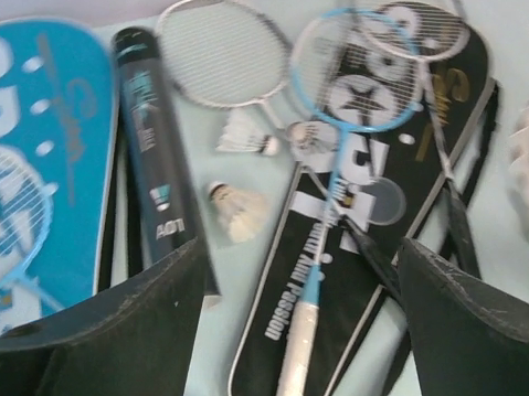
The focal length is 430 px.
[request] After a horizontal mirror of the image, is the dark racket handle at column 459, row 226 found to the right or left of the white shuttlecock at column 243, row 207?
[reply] Left
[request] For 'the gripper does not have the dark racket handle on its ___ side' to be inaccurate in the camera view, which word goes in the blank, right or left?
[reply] Right
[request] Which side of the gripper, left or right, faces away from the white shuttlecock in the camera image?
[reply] Right
